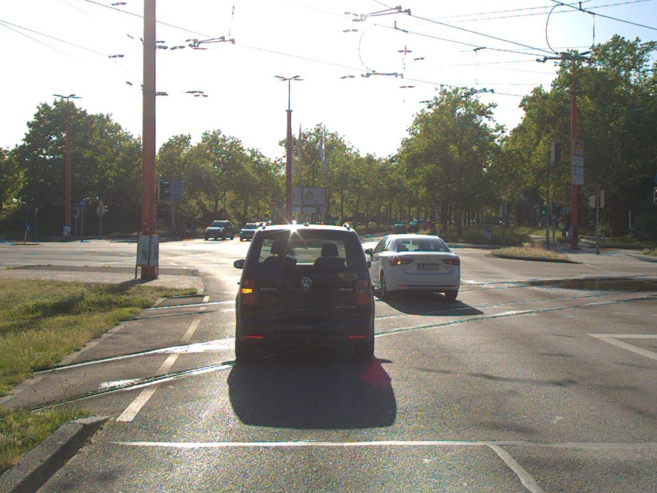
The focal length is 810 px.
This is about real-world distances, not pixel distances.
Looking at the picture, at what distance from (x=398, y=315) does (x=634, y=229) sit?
53694 mm

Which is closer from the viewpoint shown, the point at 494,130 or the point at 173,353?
the point at 173,353

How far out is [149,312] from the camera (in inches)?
616

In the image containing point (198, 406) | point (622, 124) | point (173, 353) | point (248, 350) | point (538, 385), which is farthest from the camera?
point (622, 124)

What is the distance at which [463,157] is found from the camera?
74.1 m

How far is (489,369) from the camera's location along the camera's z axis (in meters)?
9.36

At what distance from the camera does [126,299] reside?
1660 cm

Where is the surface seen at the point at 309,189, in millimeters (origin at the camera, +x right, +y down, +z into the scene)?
(-1730, -4886, 72678)

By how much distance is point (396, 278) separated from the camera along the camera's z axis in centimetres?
1783

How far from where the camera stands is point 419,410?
689 centimetres

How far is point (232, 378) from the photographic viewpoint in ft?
28.7

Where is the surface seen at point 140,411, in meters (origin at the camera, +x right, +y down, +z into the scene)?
(-1.61, 1.34, 7.01)

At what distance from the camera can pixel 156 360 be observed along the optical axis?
32.7ft

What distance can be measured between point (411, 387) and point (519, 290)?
47.1ft

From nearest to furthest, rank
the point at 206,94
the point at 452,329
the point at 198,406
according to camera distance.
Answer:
the point at 198,406 < the point at 452,329 < the point at 206,94

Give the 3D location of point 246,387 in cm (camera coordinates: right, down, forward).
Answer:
(-83, 135, 822)

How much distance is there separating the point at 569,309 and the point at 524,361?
729 cm

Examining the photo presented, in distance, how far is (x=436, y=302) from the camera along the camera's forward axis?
18275 mm

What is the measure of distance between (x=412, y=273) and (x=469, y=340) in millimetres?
5430

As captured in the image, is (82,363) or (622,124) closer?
(82,363)

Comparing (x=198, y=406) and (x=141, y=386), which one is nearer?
(x=198, y=406)

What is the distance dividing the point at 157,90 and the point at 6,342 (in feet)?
49.8

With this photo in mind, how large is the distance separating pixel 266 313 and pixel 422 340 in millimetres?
3639
